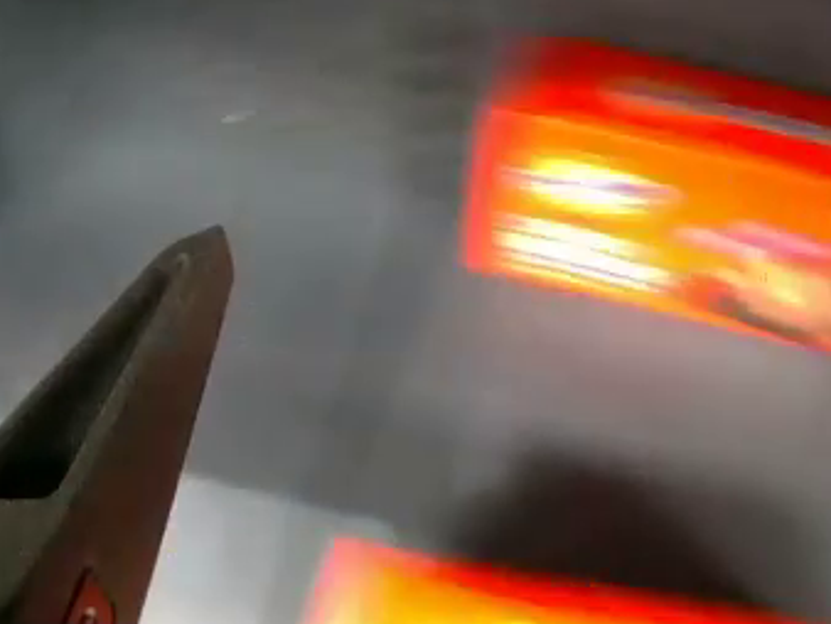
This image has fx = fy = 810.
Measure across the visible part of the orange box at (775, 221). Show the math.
Physical size ≈ 11.0 cm
Endpoints: (750, 329), (805, 94)
Apparent size = √((805 - 750)² + (329 - 94)²) = 241 px
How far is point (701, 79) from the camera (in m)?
0.33
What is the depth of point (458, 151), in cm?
38.1
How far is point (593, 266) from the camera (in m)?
0.37
